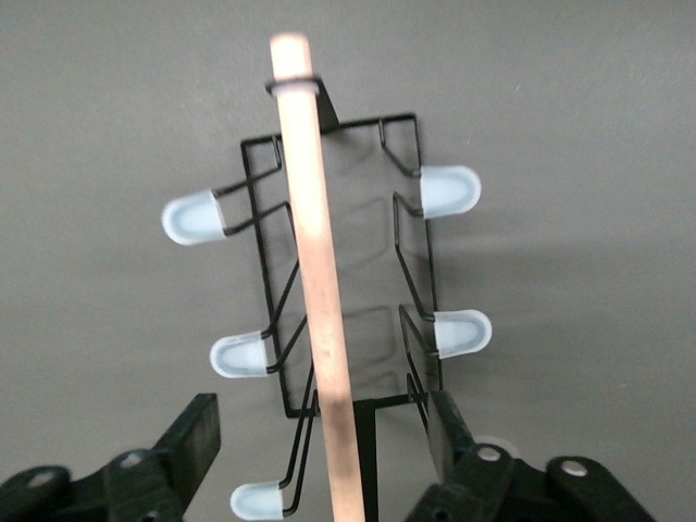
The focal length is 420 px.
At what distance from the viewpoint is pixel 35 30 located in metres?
0.309

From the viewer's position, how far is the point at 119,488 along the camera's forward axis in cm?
9.9

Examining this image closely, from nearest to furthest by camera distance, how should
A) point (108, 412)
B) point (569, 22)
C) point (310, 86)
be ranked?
point (310, 86)
point (569, 22)
point (108, 412)

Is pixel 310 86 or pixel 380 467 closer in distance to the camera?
pixel 310 86

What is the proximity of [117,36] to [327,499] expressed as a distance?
41.3 cm

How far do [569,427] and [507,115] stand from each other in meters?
0.265

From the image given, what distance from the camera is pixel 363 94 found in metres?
0.312

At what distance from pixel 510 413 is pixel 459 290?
0.118 m

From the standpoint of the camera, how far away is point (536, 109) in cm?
31.2

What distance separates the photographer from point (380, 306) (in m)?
0.342

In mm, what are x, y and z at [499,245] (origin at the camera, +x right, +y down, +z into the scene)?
(117, -16, 331)

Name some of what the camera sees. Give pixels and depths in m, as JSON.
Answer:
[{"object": "rod", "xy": [310, 218], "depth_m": 0.151}]

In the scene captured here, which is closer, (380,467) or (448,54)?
(448,54)

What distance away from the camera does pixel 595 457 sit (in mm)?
363

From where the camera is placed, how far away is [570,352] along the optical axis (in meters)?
0.347

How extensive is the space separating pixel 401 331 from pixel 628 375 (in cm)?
19.4

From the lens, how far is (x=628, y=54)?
0.997ft

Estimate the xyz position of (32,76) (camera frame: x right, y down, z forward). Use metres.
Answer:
(-0.240, -0.142, 0.315)
